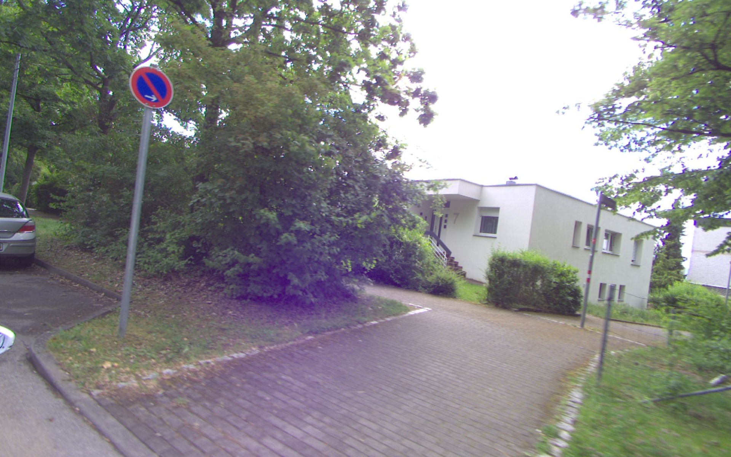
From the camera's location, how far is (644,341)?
8483 millimetres

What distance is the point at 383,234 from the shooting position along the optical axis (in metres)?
6.66

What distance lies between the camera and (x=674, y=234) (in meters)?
40.5

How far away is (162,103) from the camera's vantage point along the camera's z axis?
409 centimetres

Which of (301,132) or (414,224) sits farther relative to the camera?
(414,224)

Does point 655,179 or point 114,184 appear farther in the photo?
point 655,179

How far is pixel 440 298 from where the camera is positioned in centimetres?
974

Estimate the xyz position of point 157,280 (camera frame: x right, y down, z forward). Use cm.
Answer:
(-384, 73, 689)

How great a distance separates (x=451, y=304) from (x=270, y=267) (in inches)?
184

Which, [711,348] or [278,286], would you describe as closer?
[278,286]

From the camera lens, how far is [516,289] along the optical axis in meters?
9.73

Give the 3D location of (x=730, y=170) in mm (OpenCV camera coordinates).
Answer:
(7788, -1406, 8048)

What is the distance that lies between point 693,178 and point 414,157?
27.2 feet

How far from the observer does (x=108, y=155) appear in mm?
10491

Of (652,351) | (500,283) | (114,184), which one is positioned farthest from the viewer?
(500,283)

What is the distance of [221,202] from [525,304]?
8049 millimetres

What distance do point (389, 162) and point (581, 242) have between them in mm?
13008

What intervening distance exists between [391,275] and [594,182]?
6.75m

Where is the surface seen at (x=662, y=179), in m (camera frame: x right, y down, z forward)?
(8.74, -1.69, 11.12)

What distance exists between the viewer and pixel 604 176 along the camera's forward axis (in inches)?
440

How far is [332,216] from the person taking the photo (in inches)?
213

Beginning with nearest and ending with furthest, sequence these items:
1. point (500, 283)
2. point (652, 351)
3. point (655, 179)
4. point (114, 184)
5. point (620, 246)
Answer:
1. point (652, 351)
2. point (114, 184)
3. point (500, 283)
4. point (655, 179)
5. point (620, 246)

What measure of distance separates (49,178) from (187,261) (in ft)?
94.8
